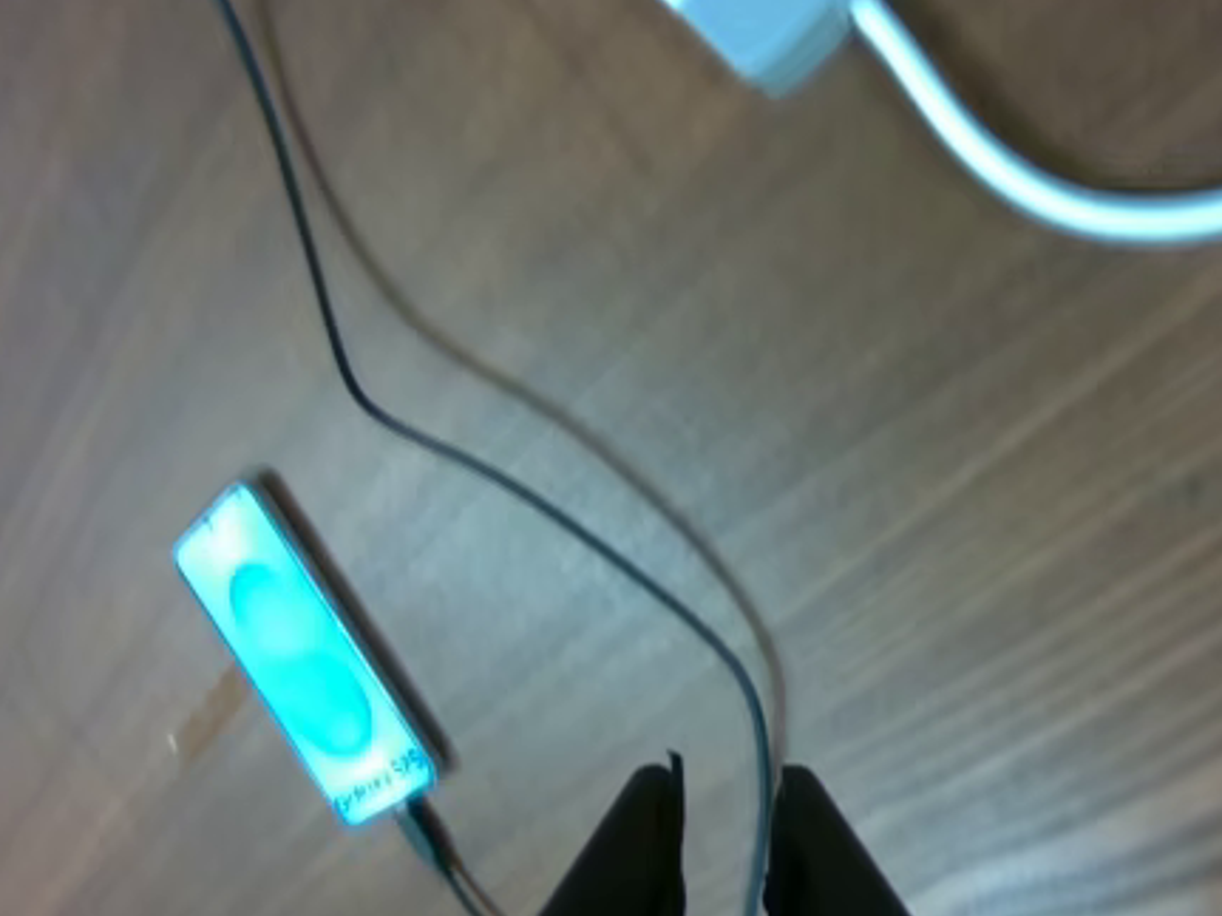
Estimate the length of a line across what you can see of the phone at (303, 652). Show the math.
Real size ≈ 14.5 cm
Endpoints: (210, 507), (398, 800)
Apparent size = √((398 - 210)² + (800 - 507)²) = 348 px
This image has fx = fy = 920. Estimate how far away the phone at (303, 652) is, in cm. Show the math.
Distance = focal length × real size / apparent size = 920 × 14.5 / 348 = 38.3 cm
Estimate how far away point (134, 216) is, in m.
0.369
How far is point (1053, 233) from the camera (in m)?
0.237
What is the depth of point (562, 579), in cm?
32.6
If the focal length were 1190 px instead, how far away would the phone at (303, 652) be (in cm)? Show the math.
Distance = focal length × real size / apparent size = 1190 × 14.5 / 348 = 49.6 cm
